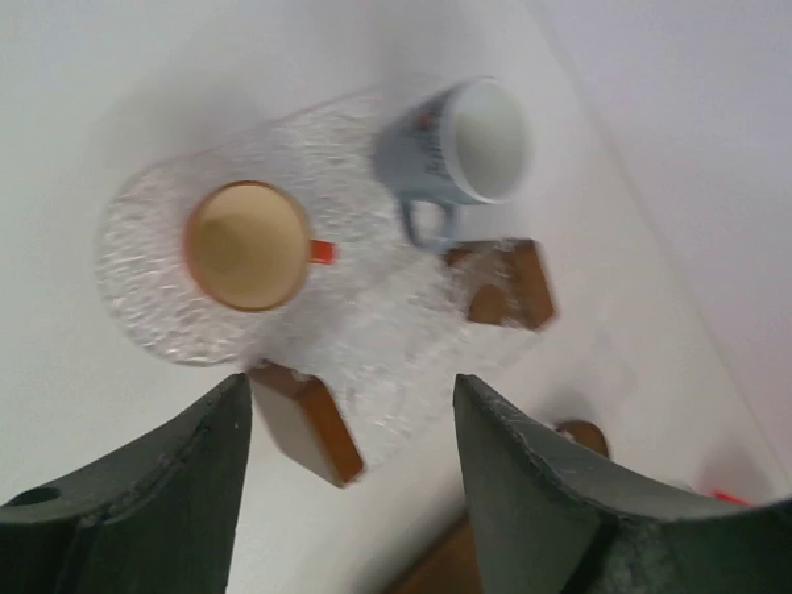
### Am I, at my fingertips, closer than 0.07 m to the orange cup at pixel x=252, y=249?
no

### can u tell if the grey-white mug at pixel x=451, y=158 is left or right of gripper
Right, I think.

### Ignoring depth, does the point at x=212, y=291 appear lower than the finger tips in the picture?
No.

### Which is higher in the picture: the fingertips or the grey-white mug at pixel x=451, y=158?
The grey-white mug at pixel x=451, y=158 is higher in the picture.

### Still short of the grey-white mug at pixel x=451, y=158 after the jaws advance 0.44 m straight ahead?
no

